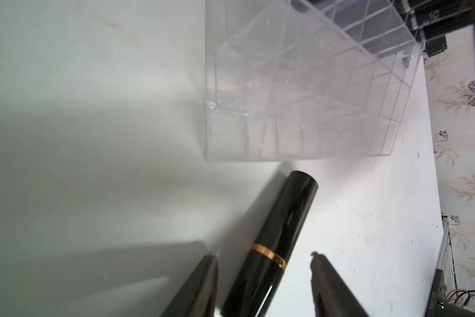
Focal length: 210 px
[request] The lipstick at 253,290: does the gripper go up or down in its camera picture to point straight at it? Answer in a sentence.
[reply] To point right at the lipstick at 253,290, the image-frame shift for the gripper is down.
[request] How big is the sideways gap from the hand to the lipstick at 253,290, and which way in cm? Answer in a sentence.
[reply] I need to move sideways to line up with the lipstick at 253,290, and the move is 0.6 centimetres to the left.
